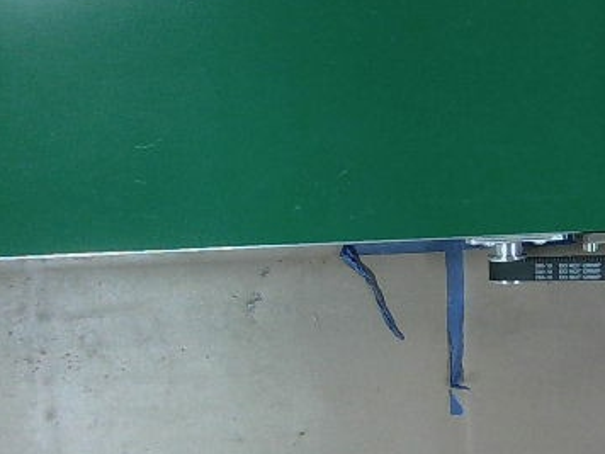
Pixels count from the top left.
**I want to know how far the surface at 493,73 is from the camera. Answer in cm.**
37.9 cm.

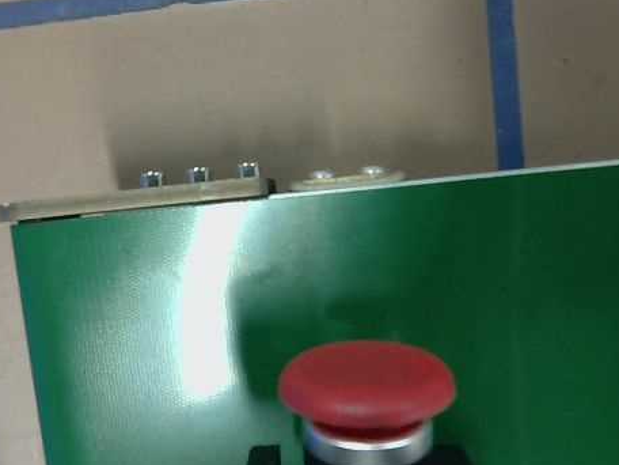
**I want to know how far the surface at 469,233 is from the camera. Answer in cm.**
17.8 cm.

